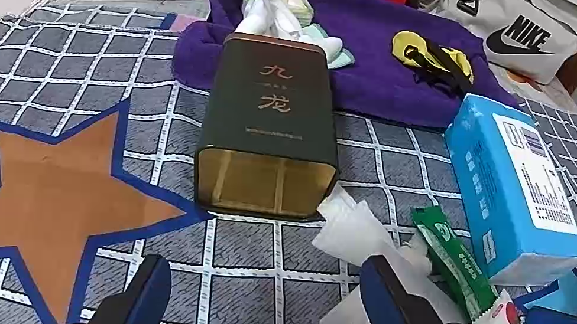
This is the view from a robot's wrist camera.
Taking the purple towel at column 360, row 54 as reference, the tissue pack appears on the right side in the photo.
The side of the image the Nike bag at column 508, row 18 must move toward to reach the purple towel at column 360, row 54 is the left.
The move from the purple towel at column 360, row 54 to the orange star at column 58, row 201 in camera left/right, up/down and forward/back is 240 millimeters to the left, 149 millimeters down and 168 millimeters back.
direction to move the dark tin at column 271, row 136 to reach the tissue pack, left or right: right
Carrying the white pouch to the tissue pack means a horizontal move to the right in the frame.
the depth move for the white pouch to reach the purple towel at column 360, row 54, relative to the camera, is farther
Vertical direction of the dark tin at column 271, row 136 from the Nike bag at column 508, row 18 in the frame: down
